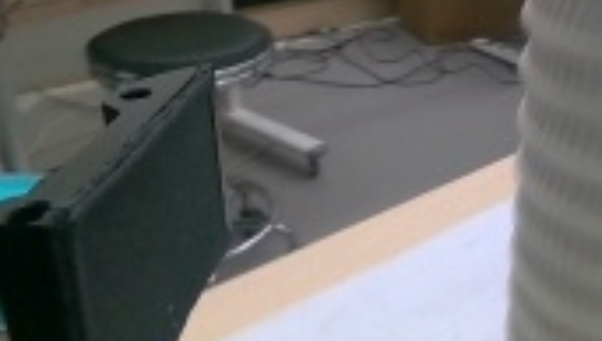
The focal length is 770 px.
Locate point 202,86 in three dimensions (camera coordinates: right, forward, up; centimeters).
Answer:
(-1.2, 10.2, 1.1)

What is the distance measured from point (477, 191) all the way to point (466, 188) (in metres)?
0.01

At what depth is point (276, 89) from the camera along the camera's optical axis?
251.5 cm

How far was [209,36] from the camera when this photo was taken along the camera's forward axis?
54.81 inches

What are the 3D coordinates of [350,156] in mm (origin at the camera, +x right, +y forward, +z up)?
(139, 2081, 39)

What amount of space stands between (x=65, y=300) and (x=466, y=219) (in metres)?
0.55

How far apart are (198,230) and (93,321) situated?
26 millimetres

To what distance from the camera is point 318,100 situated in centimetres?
242.3

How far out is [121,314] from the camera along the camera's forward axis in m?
0.08

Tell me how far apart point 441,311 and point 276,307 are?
0.11 m

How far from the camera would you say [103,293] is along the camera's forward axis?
77 mm

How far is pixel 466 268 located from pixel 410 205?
10.3 cm

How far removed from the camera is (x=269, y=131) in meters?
2.08

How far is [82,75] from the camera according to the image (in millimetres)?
2537

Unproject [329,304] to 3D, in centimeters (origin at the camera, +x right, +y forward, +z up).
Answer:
(2.1, 52.1, -8.8)

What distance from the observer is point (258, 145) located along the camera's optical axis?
2.13m

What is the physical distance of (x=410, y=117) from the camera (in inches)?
89.74

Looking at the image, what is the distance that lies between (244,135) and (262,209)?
372 mm
